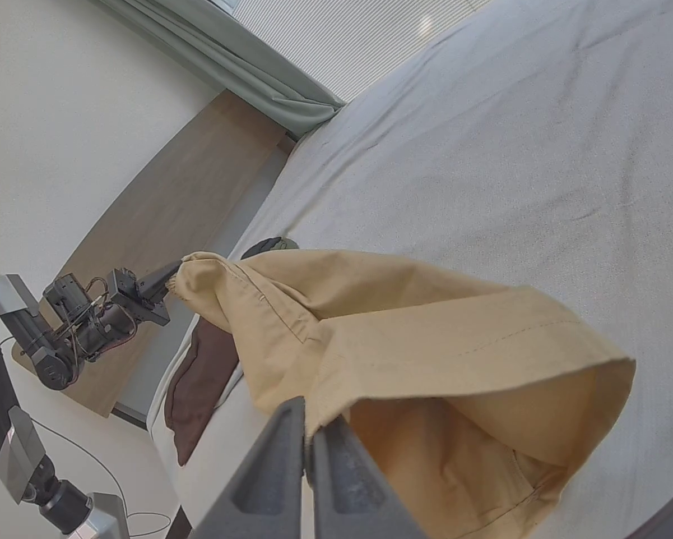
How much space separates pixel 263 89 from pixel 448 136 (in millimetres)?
1054

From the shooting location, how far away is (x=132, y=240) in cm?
88.8

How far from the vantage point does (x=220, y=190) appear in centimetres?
114.0

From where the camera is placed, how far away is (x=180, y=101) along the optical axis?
3.686ft

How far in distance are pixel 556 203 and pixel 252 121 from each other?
1.400 m

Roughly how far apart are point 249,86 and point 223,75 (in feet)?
0.449

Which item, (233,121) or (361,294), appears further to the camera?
(233,121)

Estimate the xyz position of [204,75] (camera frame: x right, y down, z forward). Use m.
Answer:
(-0.637, -0.954, 1.156)

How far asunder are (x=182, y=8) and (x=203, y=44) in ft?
0.654

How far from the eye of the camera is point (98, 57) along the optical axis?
869 mm

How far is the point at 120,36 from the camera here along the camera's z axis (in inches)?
36.85

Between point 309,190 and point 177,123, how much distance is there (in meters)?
0.843

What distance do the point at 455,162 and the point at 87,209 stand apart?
1181mm

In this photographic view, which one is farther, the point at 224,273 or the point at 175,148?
the point at 175,148

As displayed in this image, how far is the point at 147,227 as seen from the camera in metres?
0.928

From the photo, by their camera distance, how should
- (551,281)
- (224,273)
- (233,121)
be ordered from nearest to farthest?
(551,281), (224,273), (233,121)

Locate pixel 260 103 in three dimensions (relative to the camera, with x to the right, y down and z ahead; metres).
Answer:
(-0.342, -0.766, 1.187)

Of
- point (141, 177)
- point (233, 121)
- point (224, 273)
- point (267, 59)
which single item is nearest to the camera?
point (224, 273)

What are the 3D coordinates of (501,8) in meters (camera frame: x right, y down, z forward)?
(0.487, -0.707, 0.568)

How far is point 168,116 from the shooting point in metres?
1.084

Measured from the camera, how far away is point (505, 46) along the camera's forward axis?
1.491 ft

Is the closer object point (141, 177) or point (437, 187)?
point (437, 187)

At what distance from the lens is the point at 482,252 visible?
0.280 metres
